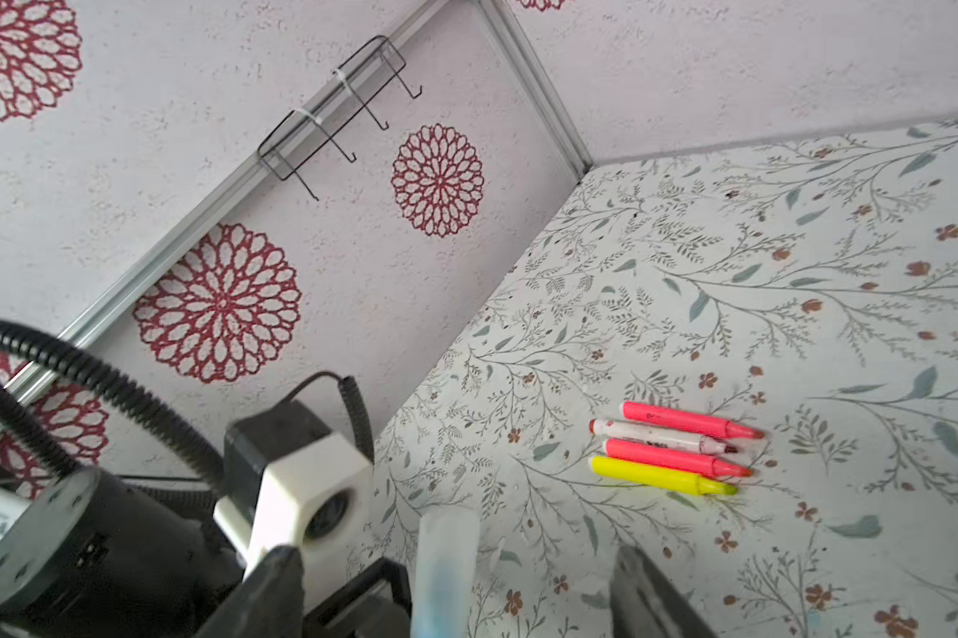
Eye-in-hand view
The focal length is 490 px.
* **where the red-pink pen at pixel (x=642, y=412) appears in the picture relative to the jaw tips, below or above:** above
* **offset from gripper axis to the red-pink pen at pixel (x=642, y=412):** right by 17.3 centimetres, down by 20.0 centimetres
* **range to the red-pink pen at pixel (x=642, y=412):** 44.3 centimetres
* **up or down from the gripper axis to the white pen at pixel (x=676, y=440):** down
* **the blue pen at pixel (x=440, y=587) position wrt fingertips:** left by 0.3 centimetres, down by 2.8 centimetres, forward by 1.6 centimetres
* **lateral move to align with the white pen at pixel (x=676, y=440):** right by 18.6 centimetres
